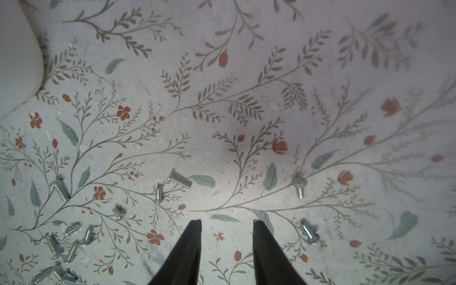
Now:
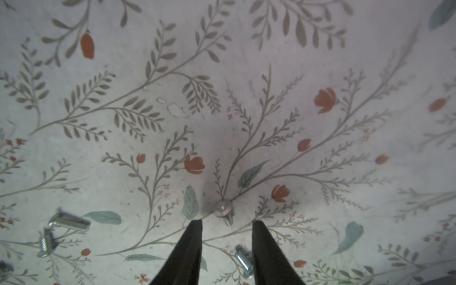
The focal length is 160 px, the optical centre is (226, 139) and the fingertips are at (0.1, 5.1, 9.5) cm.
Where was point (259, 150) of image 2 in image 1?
[332, 141]
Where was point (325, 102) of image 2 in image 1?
[389, 108]
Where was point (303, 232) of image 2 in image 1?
[361, 214]
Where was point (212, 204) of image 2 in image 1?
[288, 180]
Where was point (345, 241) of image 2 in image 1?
[400, 229]
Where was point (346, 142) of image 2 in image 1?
[405, 141]
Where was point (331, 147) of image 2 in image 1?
[392, 143]
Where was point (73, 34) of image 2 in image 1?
[216, 51]
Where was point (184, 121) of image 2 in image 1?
[278, 114]
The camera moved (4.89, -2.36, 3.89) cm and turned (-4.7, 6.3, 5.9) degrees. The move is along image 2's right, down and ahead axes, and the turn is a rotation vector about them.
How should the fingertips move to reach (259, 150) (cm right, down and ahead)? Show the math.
Same point in image 1: (332, 141)
Lens distortion: small
Corrected for the turn = (332, 141) rotated by (4.7, -6.3, -5.9) degrees = (308, 119)
Shift in x = 308 − 259 = 49 px
Pixels from centre = 308 − 226 = 82 px
Depth = (focal length × move right − pixels from centre × move ahead) ÷ shift = (160 × 4.89 − 82 × 3.89) ÷ 49 = (782.4 − 318.98) ÷ 49 = 463.42 ÷ 49 = 9.5 cm
Right of the camera = (x − centre x) × depth ÷ focal length = (259 − 226) × 9.5 ÷ 160 = 2.0 cm
Down from the camera = (y − centre y) × depth ÷ focal length = (150 − 139) × 9.5 ÷ 160 = 0.7 cm
From the fingertips = (right, down, depth) − fingertips = (2.0, 0.7, 9.5) − (0.1, 5.1, 9.5) = (1.9, -4.4, 0.0) cm
Would the fingertips close on that exact spot? no
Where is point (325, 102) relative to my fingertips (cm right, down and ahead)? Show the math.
Same point in image 1: (389, 108)
Lens distortion: small
Corrected for the turn = (389, 108) rotated by (4.7, -6.3, -5.9) degrees = (355, 83)
Shift in x = 355 − 325 = 30 px
Pixels from centre = 355 − 226 = 129 px
Depth = (focal length × move right − pixels from centre × move ahead) ÷ shift = (160 × 4.89 − 129 × 3.89) ÷ 30 = (782.4 − 501.81) ÷ 30 = 280.59 ÷ 30 = 9.4 cm
Right of the camera ≈ 5.8 cm
Down from the camera ≈ -2.0 cm
From the fingertips = (right, down, depth) − fingertips = (5.8, -2.0, 9.4) − (0.1, 5.1, 9.5) = (5.7, -7.1, -0.1) cm
Would the fingertips close on that exact spot? no
